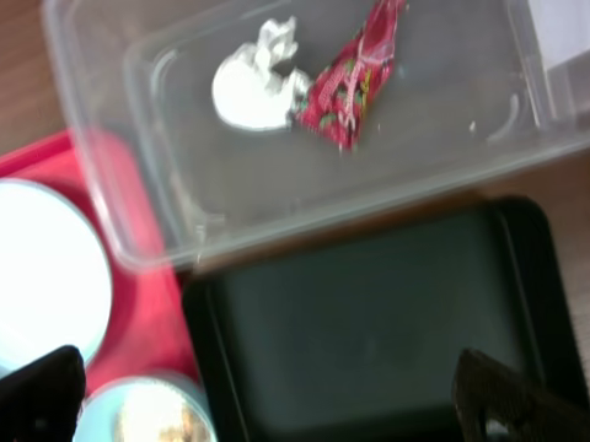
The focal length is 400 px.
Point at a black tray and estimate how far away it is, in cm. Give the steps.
Pixel: (333, 327)
Opposite edges: (206, 384), (564, 300)
Size in the image = sqrt((564 - 206)^2 + (384 - 300)^2) = 368 px
Physical size: about 28.1 cm
Depth = focal length * physical size / size in the image = 400 * 28.1 / 368 = 30.5 cm
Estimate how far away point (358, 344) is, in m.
0.329
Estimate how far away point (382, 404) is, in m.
0.329
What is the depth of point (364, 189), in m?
0.322
